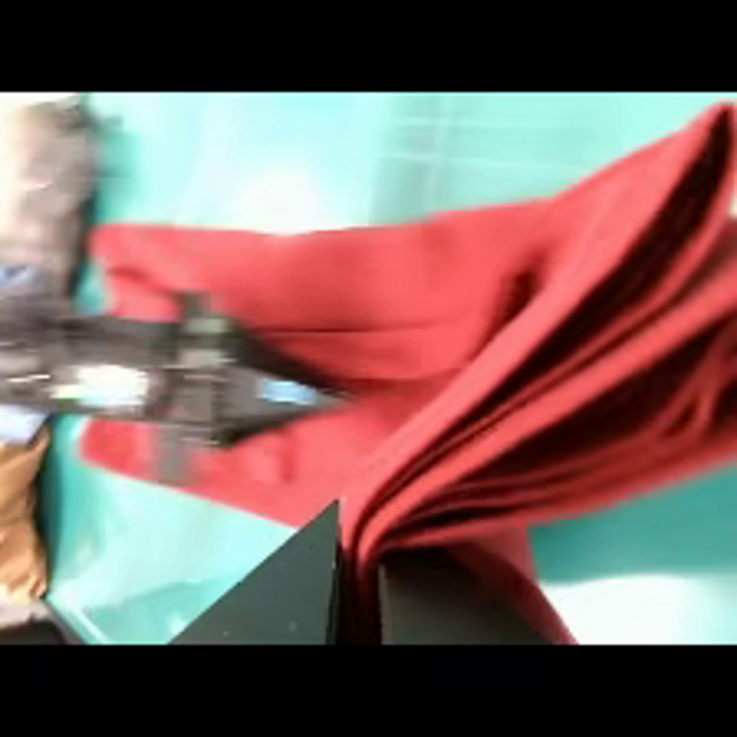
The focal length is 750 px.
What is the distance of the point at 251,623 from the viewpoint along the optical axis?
0.110m
